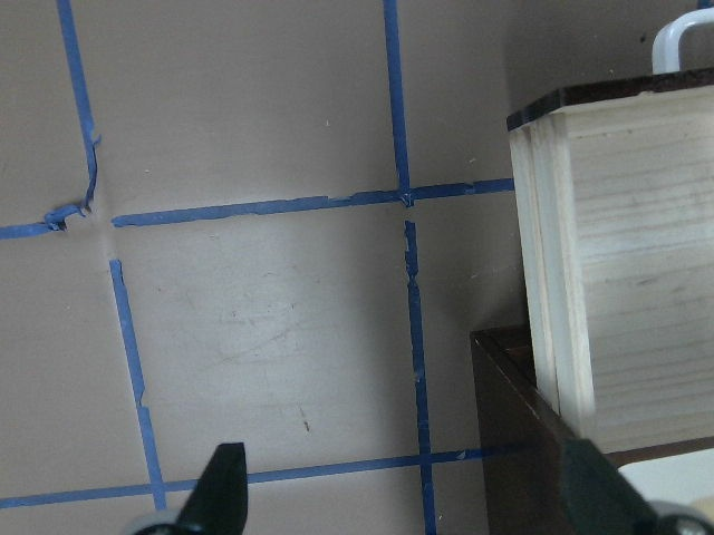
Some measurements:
The extra depth of the point at column 163, row 127 over the point at column 575, row 486 is 27 centimeters.
The extra depth of the point at column 288, row 357 over the point at column 526, row 242 is 12 centimeters.
The camera depth at the point at column 104, row 431 is 45 centimeters.
The picture puts the point at column 385, row 108 at a depth of 41 centimeters.
